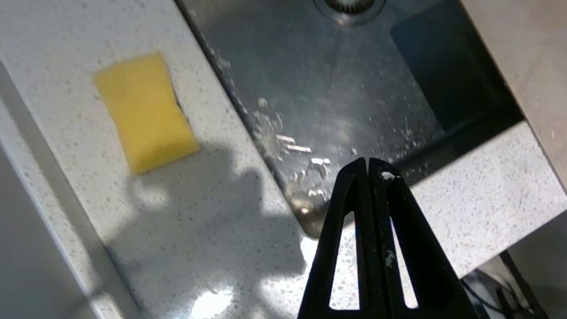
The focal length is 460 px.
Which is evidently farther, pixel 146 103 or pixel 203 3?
pixel 203 3

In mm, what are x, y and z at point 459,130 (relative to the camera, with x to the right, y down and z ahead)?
(261, -42, 657)

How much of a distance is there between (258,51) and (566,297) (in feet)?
3.06

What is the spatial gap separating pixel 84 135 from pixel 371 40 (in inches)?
17.48

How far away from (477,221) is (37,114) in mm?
412

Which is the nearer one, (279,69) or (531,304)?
(279,69)

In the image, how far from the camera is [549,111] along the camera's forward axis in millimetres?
445

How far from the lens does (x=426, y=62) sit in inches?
27.23

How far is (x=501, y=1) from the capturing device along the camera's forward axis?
1.518ft

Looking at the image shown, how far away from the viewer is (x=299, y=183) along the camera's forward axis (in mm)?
649

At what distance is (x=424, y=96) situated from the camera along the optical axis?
67.8 cm

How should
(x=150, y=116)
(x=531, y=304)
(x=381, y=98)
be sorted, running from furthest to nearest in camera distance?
(x=531, y=304) → (x=381, y=98) → (x=150, y=116)

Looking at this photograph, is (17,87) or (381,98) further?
(381,98)

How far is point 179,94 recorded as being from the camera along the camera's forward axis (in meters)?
0.43

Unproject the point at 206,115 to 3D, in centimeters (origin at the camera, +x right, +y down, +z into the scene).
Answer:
(-6.8, -3.9, 42.6)

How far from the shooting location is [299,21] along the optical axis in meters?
0.70

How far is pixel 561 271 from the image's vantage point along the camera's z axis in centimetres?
98.3

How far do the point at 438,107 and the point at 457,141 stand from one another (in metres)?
0.07

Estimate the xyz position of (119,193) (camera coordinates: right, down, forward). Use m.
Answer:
(-0.140, 0.030, 0.411)

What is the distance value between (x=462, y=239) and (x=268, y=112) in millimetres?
354

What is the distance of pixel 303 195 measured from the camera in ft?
2.10

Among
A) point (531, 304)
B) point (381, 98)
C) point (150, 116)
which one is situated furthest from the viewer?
point (531, 304)

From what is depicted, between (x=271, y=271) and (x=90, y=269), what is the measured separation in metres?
0.14
